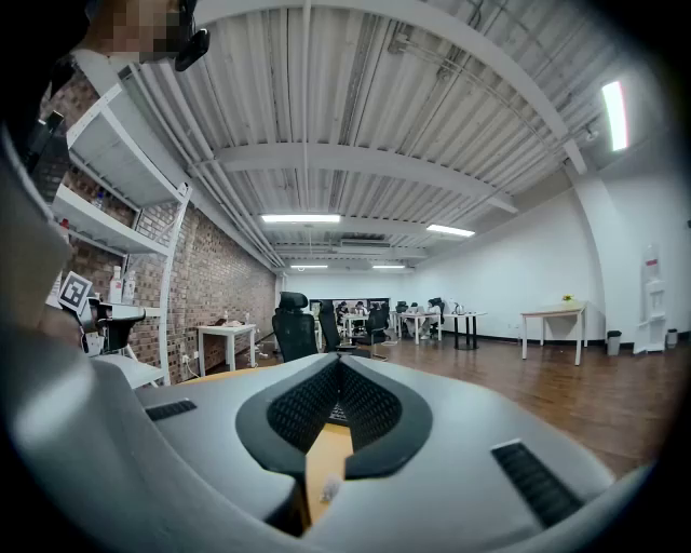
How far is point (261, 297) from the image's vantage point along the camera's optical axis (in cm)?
430.2

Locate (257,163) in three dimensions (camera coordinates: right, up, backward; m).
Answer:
(-0.958, 1.256, -1.495)

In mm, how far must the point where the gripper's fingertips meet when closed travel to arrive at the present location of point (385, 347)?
3931

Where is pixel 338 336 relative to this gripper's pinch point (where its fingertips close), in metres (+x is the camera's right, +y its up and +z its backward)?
(-0.056, -0.767, -2.014)

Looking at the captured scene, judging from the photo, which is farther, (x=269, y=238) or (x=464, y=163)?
(x=269, y=238)

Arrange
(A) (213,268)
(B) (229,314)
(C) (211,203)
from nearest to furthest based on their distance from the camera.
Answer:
(C) (211,203) → (A) (213,268) → (B) (229,314)

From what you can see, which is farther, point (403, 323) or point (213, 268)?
point (403, 323)

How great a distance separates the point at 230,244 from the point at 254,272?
129.8cm

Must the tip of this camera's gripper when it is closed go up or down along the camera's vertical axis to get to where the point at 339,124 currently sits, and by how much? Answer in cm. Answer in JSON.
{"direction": "up", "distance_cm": 165.7}

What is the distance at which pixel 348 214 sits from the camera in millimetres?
3154

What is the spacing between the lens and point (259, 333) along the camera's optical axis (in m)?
3.998

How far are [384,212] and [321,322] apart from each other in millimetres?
2469

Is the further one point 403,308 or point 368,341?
point 403,308

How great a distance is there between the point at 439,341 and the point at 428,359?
135.6 centimetres

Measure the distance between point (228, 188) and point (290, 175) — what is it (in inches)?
34.45

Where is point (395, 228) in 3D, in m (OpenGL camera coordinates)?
(1.136, 1.022, -3.363)

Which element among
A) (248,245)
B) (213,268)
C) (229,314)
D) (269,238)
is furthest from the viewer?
(269,238)

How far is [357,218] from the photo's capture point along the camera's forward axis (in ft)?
10.633

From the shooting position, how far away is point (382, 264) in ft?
16.917

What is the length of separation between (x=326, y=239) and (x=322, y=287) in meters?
1.546

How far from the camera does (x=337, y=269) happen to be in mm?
5018

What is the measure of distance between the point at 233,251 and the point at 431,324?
16.859 ft

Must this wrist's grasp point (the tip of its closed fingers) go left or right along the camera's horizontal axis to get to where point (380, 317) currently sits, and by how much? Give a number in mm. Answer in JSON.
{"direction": "right", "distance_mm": 688}

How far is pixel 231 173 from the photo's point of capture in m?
1.840

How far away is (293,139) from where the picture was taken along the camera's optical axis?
4.953 ft

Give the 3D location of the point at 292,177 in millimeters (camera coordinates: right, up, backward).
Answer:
(-745, 1431, -2118)

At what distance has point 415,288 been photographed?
505.2cm
